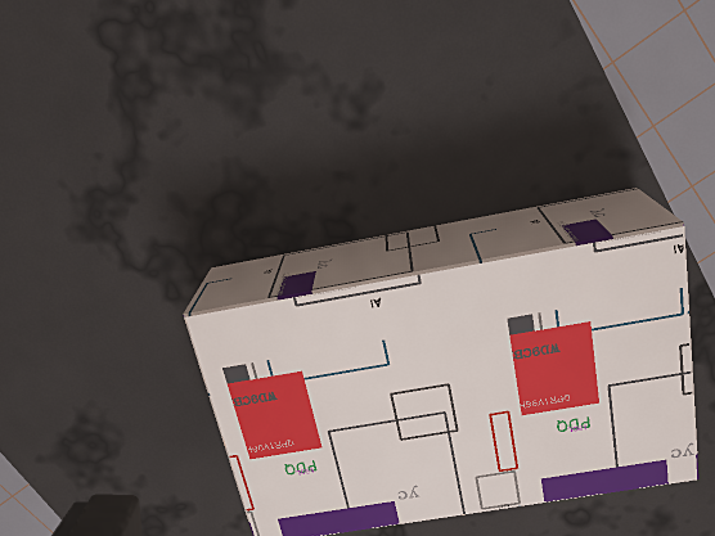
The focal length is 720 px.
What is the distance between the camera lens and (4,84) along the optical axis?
0.749 ft

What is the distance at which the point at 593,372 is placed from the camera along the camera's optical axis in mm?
214

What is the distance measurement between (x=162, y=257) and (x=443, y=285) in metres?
0.10

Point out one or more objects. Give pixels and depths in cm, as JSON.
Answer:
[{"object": "box", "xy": [453, 368], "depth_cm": 21.5}]

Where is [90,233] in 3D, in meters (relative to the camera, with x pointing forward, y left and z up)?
(0.245, 0.091, 0.012)

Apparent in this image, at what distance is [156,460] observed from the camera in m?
0.28

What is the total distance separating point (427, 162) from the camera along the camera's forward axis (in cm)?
23.4

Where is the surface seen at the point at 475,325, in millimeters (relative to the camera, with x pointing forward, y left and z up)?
(210, -34, -17)

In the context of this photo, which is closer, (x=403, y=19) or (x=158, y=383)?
(x=403, y=19)

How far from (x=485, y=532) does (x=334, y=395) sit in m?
0.11

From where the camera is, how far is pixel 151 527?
11.38 inches

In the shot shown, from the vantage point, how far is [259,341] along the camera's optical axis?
21.4 centimetres

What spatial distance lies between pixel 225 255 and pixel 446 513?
0.11 meters

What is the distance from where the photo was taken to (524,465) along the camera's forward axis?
8.92 inches

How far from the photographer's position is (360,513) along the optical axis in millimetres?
235

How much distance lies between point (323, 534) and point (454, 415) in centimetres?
6.1
